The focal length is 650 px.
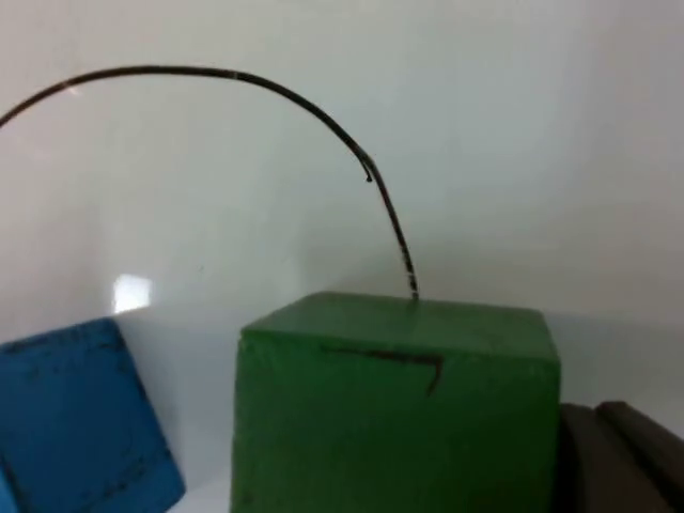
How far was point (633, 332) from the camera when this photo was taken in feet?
0.46

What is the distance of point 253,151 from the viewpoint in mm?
157

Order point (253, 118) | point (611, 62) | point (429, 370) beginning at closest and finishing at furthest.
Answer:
point (429, 370), point (611, 62), point (253, 118)

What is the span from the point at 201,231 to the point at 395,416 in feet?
0.28

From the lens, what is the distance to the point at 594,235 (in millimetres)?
139

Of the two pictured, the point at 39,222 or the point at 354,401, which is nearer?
the point at 354,401

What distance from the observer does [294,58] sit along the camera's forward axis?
15.3cm

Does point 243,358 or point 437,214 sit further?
point 437,214

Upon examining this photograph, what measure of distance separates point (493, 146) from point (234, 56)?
65 millimetres

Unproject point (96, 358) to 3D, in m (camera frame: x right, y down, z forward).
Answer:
(-0.057, 0.020, 0.153)

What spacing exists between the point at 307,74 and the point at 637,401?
0.338 feet

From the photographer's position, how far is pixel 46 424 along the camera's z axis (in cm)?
13.2

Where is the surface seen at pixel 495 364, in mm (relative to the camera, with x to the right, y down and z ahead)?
(22, 13, 94)

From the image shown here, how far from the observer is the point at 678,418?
0.14 m

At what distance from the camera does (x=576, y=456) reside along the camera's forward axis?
9.9 centimetres

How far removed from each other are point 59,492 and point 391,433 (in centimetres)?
7.2

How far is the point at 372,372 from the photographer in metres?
0.10

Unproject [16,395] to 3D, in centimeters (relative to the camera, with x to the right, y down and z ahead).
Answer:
(-6.3, 2.3, 12.8)

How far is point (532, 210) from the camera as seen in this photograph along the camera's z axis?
142 mm

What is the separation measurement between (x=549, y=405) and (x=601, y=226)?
0.06 meters

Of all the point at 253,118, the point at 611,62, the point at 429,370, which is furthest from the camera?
the point at 253,118

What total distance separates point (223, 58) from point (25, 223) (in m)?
0.07

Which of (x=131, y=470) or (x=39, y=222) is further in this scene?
(x=39, y=222)
